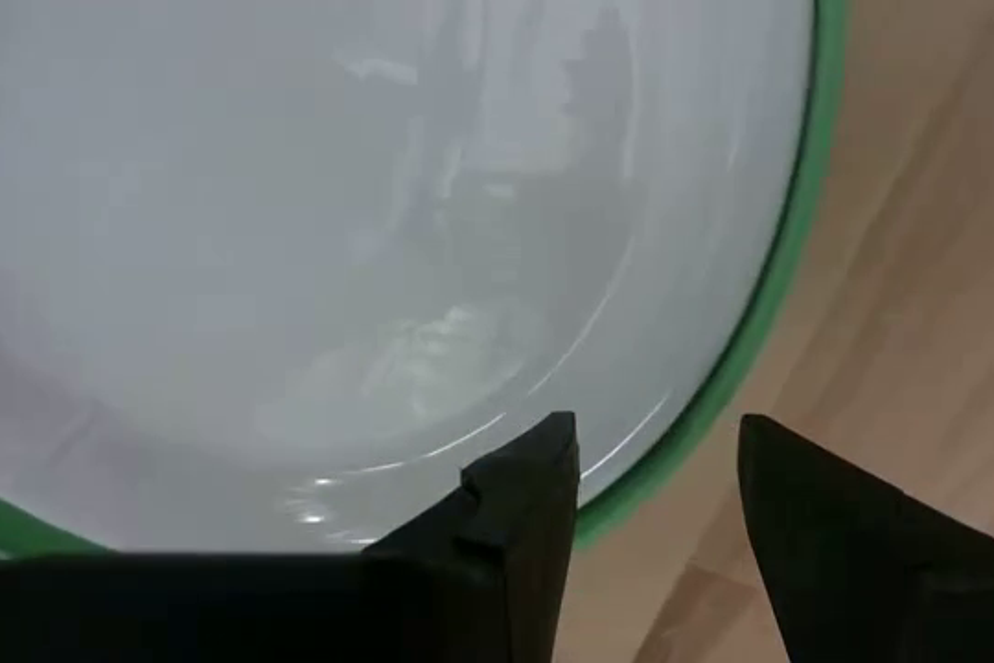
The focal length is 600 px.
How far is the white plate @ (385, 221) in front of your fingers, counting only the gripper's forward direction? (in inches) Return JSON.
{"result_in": 1.3}

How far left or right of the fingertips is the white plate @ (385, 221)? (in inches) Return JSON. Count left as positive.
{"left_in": 2.1}

